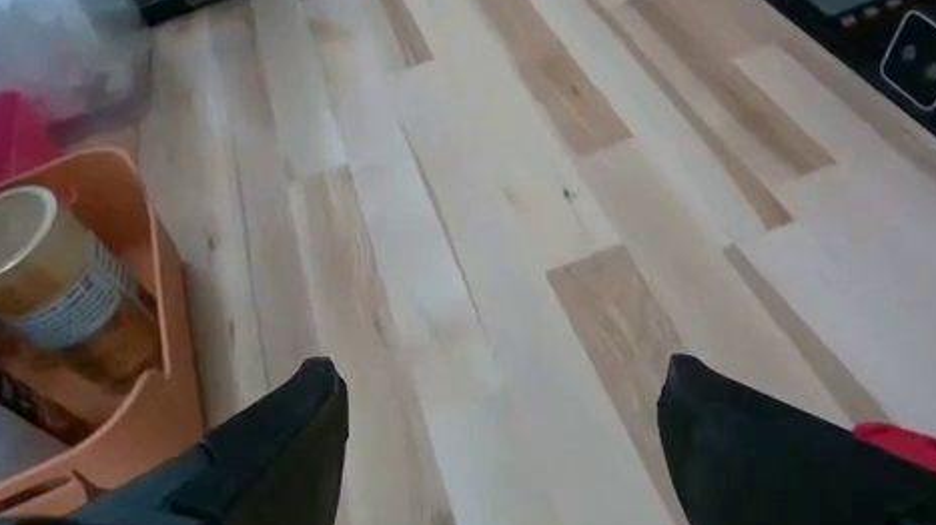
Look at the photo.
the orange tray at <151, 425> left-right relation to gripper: Left.
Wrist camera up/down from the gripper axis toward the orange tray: Down.
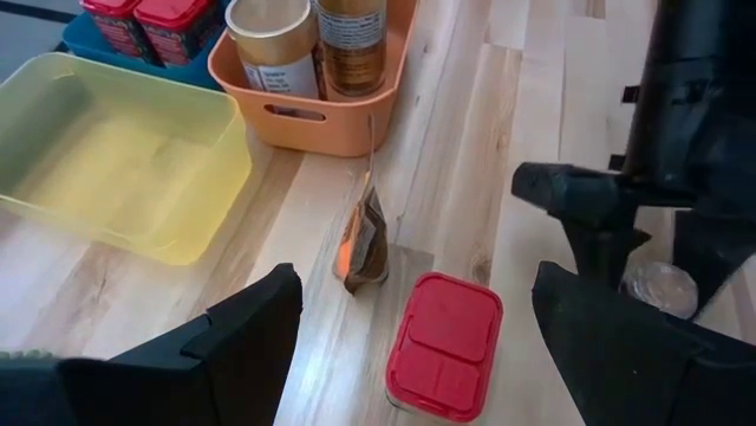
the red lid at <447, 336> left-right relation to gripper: Right.
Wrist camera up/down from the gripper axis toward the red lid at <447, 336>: Down.
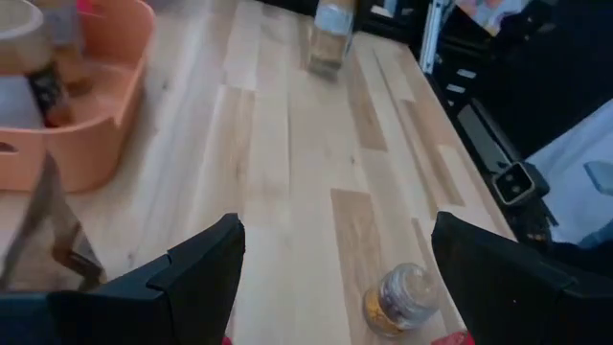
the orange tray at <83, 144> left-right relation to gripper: Left.
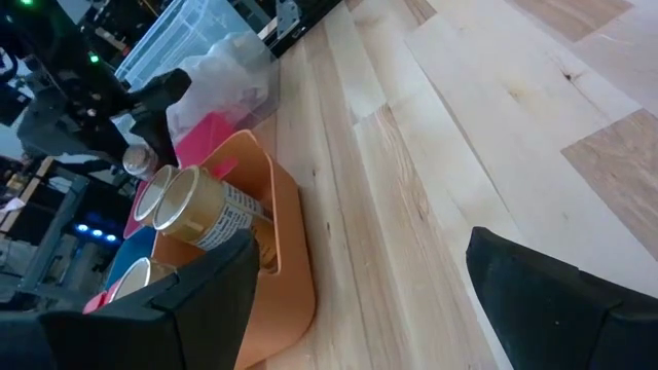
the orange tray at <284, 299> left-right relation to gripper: Left.
